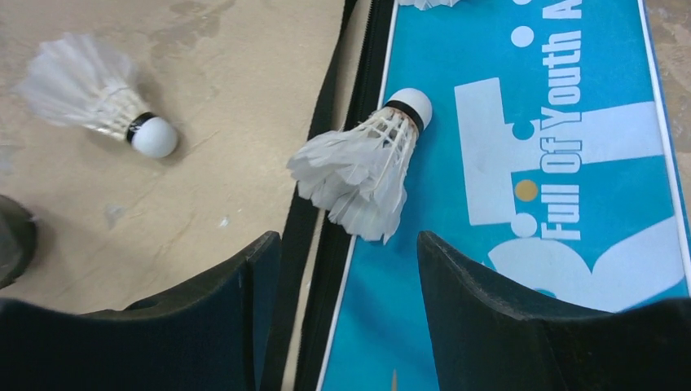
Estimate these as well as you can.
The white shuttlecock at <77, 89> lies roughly 20.5 centimetres from the fingertips.
